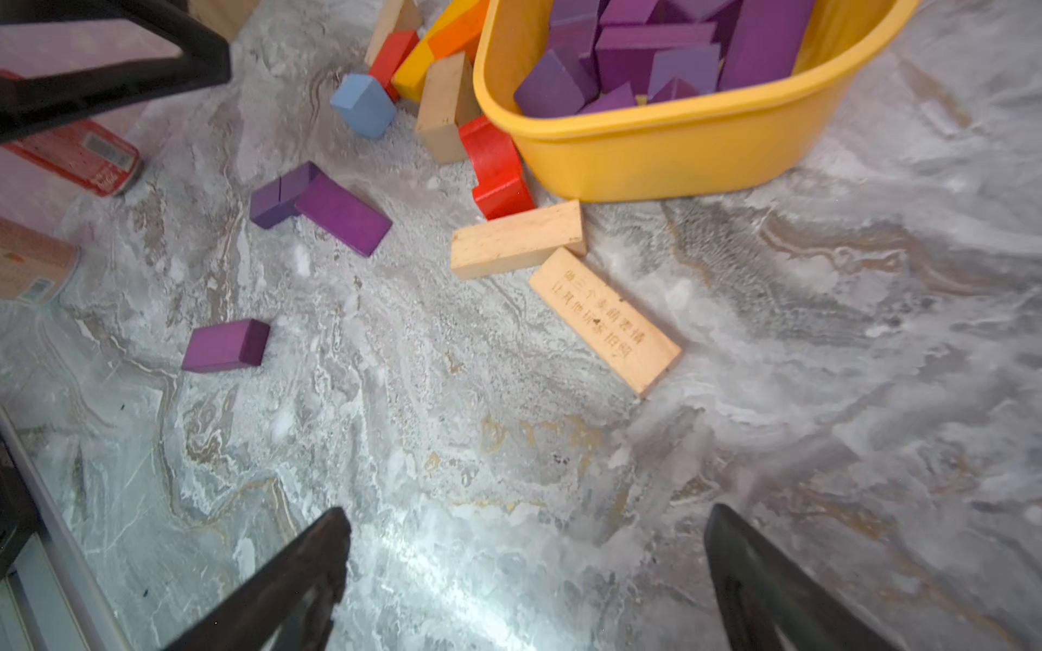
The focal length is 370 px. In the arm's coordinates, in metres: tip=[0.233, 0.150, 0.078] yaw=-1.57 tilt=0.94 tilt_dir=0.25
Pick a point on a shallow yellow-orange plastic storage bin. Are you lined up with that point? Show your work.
Shallow yellow-orange plastic storage bin: at (714, 143)
Spot straight below the gripper: (574, 518)
Error right in the image ≈ 0.071 m
Error up in the image ≈ 0.126 m
Image right, in the arm's axes = (cos(yaw), sin(yaw)) = (cos(-1.57), sin(-1.57)) = (0.001, -1.000)
Image up, in the arm's axes = (-sin(yaw), cos(yaw)) = (1.000, 0.001)
Move = error right × image right + error up × image up = 0.071 × (0.001, -1.000) + 0.126 × (1.000, 0.001) = (0.126, -0.071) m
New position = tip + move = (0.233, 0.150) + (0.126, -0.071) = (0.359, 0.079) m
Distance to move = √(0.126² + (-0.071)²) = 0.145 m
Lined up (within 0.02 m)? 0.145 ≥ 0.02, so no
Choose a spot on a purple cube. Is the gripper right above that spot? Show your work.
Purple cube: at (559, 87)
Spot straight below the gripper: (574, 518)
Error right in the image ≈ 0.011 m, after correcting for the viewing angle (in raw pixels, the point is left of the landing spot)
Error up in the image ≈ 0.186 m
Image right, in the arm's axes = (cos(yaw), sin(yaw)) = (cos(-1.57), sin(-1.57)) = (0.001, -1.000)
Image up, in the arm's axes = (-sin(yaw), cos(yaw)) = (1.000, 0.001)
Move = error right × image right + error up × image up = 0.011 × (0.001, -1.000) + 0.186 × (1.000, 0.001) = (0.186, -0.011) m
New position = tip + move = (0.233, 0.150) + (0.186, -0.011) = (0.419, 0.139) m
Distance to move = √(0.186² + (-0.011)²) = 0.186 m
Lined up (within 0.02 m)? 0.186 ≥ 0.02, so no
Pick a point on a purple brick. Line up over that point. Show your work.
Purple brick: at (226, 346)
Spot straight below the gripper: (574, 518)
Error right in the image ≈ -0.229 m
Error up in the image ≈ 0.092 m
Image right, in the arm's axes = (cos(yaw), sin(yaw)) = (cos(-1.57), sin(-1.57)) = (0.001, -1.000)
Image up, in the arm's axes = (-sin(yaw), cos(yaw)) = (1.000, 0.001)
Move = error right × image right + error up × image up = -0.229 × (0.001, -1.000) + 0.092 × (1.000, 0.001) = (0.092, 0.229) m
New position = tip + move = (0.233, 0.150) + (0.092, 0.229) = (0.325, 0.379) m
Distance to move = √(0.092² + 0.229²) = 0.247 m
Lined up before moving (within 0.02 m)? 0.247 ≥ 0.02, so no
